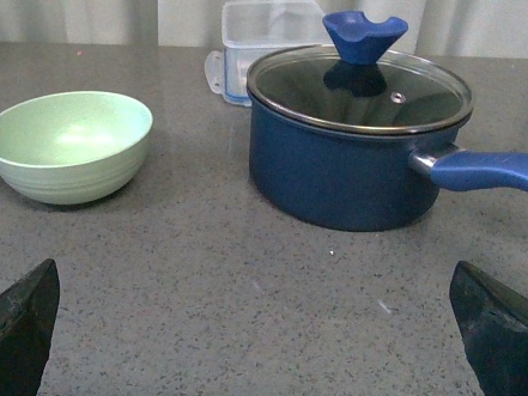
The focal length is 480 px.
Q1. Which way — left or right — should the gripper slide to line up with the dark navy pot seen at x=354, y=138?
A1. right

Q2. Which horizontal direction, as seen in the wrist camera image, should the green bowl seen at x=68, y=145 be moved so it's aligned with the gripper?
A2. right

